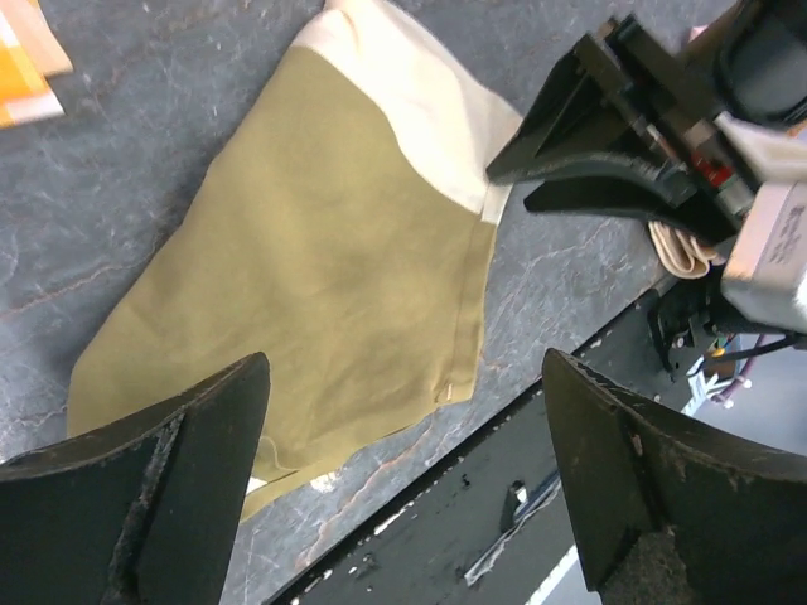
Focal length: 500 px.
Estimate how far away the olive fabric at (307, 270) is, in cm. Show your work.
True size ≈ 15.8 cm
Edge pixels: (197, 195), (473, 382)
Apparent size = √((473 - 197)² + (382 - 195)²) = 333 px
Distance from the camera = focal length · true size / apparent size = 500 · 15.8 / 333 = 23.7 cm
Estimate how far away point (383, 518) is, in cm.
26.0
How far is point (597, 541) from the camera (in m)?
0.108
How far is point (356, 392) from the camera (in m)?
0.238
